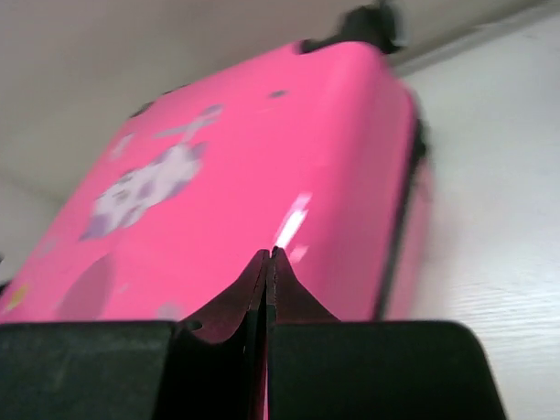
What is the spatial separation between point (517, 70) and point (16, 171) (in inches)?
38.27

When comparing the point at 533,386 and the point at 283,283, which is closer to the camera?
the point at 283,283

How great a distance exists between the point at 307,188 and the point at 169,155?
190mm

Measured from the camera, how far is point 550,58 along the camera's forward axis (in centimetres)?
43.4

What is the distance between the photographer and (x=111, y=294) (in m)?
0.271

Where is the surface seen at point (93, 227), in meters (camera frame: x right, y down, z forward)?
(-0.186, 0.017, 0.362)

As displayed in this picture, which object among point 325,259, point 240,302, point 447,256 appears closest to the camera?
point 240,302

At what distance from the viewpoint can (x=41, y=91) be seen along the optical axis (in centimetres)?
63.6

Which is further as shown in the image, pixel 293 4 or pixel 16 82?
pixel 16 82

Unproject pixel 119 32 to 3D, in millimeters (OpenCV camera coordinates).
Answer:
(-243, -269, 545)

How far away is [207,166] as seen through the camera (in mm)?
298

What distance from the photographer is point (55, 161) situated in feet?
2.596

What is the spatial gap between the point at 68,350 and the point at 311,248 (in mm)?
176

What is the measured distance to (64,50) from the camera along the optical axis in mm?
570

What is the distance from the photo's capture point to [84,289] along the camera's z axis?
0.976ft

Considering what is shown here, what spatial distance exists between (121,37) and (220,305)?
593mm

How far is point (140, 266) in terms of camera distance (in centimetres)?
26.8

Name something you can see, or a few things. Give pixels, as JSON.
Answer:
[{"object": "black wheel", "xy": [370, 22]}]
